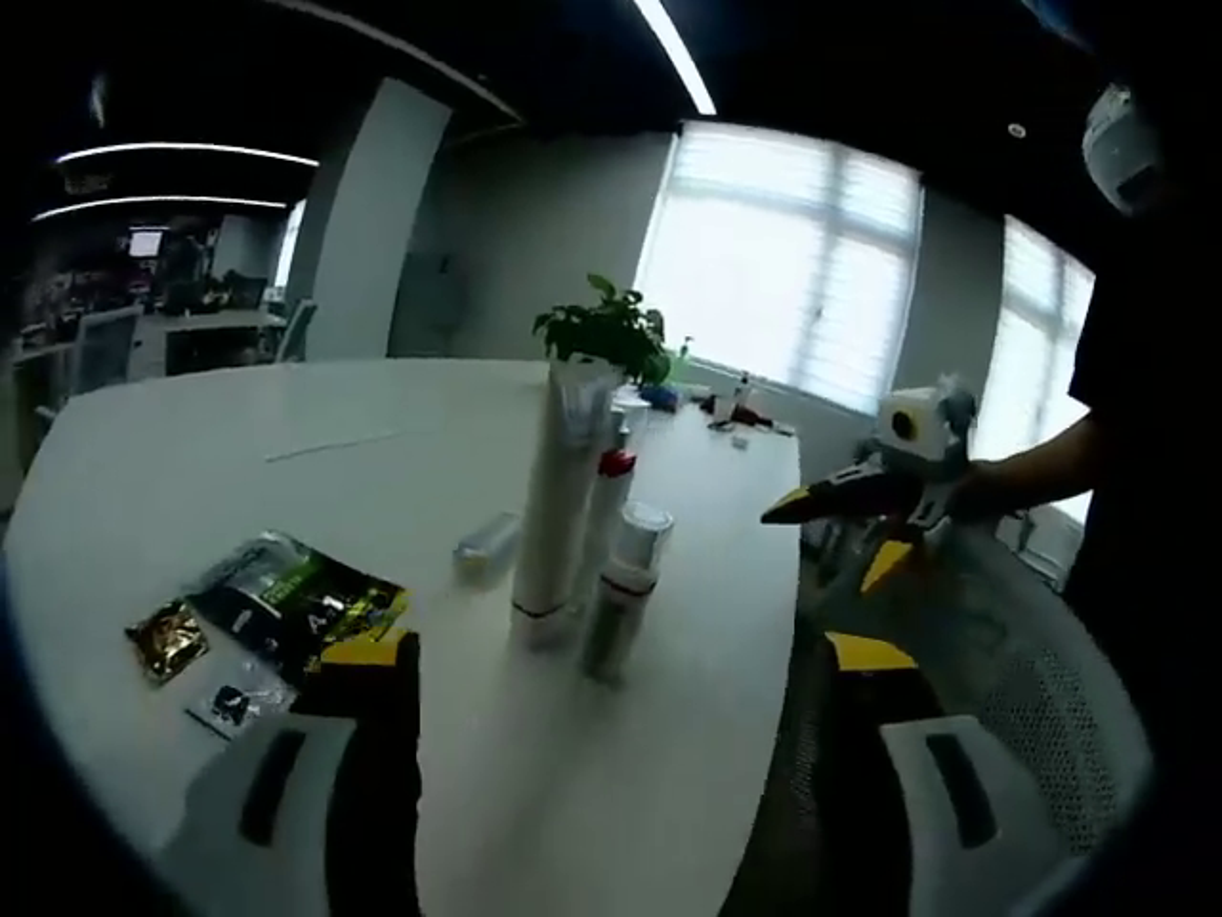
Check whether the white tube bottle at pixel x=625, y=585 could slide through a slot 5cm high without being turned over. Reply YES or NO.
NO
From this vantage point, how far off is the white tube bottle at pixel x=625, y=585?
~20.4cm
